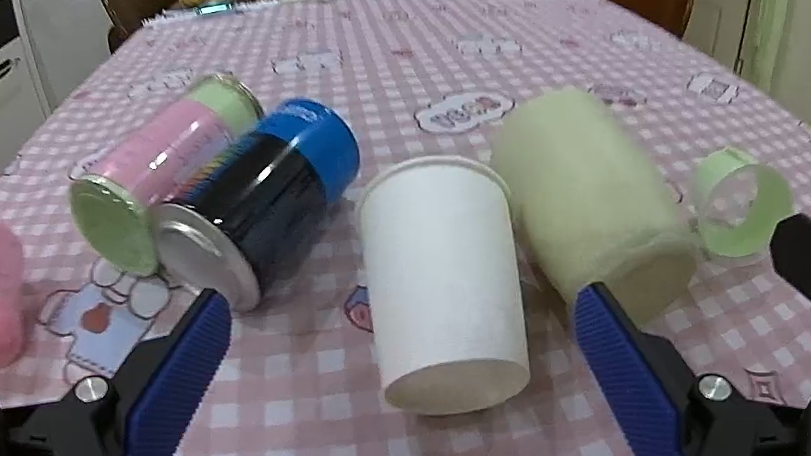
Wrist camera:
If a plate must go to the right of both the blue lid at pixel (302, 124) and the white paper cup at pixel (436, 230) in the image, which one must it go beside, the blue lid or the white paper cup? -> the white paper cup
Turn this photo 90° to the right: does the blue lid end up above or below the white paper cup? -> above
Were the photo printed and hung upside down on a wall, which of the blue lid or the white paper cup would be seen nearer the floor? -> the blue lid
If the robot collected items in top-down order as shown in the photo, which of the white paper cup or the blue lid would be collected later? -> the white paper cup
